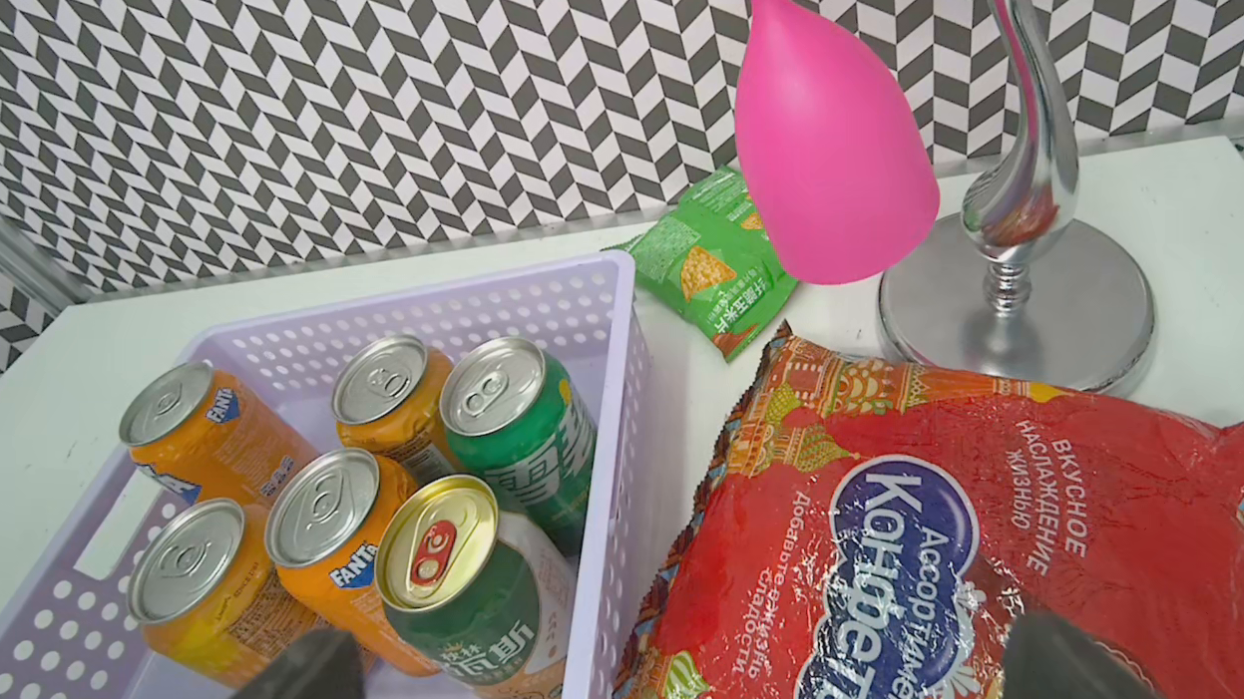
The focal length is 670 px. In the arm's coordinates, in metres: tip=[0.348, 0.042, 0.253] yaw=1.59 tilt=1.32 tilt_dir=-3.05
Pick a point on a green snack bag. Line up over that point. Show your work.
Green snack bag: at (712, 274)
Spot straight below the gripper: below the image
Gap right in the image ≈ -0.010 m
Gap up in the image ≈ 0.297 m
Image right, in the arm's axes = (cos(yaw), sin(yaw)) = (cos(1.59), sin(1.59)) = (-0.019, 1.000)
Image up, in the arm's axes = (-sin(yaw), cos(yaw)) = (-1.000, -0.019)
Move = gap right × image right + gap up × image up = -0.010 × (-0.019, 1.000) + 0.297 × (-1.000, -0.019) = (-0.297, -0.016) m
Goal = tip + move = (0.348, 0.042) + (-0.297, -0.016) = (0.051, 0.026) m
Distance to move = √((-0.297)² + (-0.016)²) = 0.297 m
Lined up before the move (within 0.02 m)? 0.297 ≥ 0.02, so no
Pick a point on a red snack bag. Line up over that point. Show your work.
Red snack bag: at (912, 503)
Spot straight below the gripper: below the image
Gap right in the image ≈ 0.068 m
Gap up in the image ≈ 0.120 m
Image right, in the arm's axes = (cos(yaw), sin(yaw)) = (cos(1.59), sin(1.59)) = (-0.019, 1.000)
Image up, in the arm's axes = (-sin(yaw), cos(yaw)) = (-1.000, -0.019)
Move = gap right × image right + gap up × image up = 0.068 × (-0.019, 1.000) + 0.120 × (-1.000, -0.019) = (-0.121, 0.066) m
Goal = tip + move = (0.348, 0.042) + (-0.121, 0.066) = (0.227, 0.108) m
Distance to move = √((-0.121)² + 0.066²) = 0.138 m
Lined up before the move (within 0.02 m)? 0.138 ≥ 0.02, so no
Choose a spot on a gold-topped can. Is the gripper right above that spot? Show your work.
Gold-topped can: at (473, 573)
Spot straight below the gripper: below the image
Gap right in the image ≈ -0.106 m
Gap up in the image ≈ 0.082 m
Image right, in the arm's axes = (cos(yaw), sin(yaw)) = (cos(1.59), sin(1.59)) = (-0.019, 1.000)
Image up, in the arm's axes = (-sin(yaw), cos(yaw)) = (-1.000, -0.019)
Move = gap right × image right + gap up × image up = -0.106 × (-0.019, 1.000) + 0.082 × (-1.000, -0.019) = (-0.080, -0.108) m
Goal = tip + move = (0.348, 0.042) + (-0.080, -0.108) = (0.268, -0.066) m
Distance to move = √((-0.080)² + (-0.108)²) = 0.134 m
Lined up (within 0.02 m)? 0.134 ≥ 0.02, so no
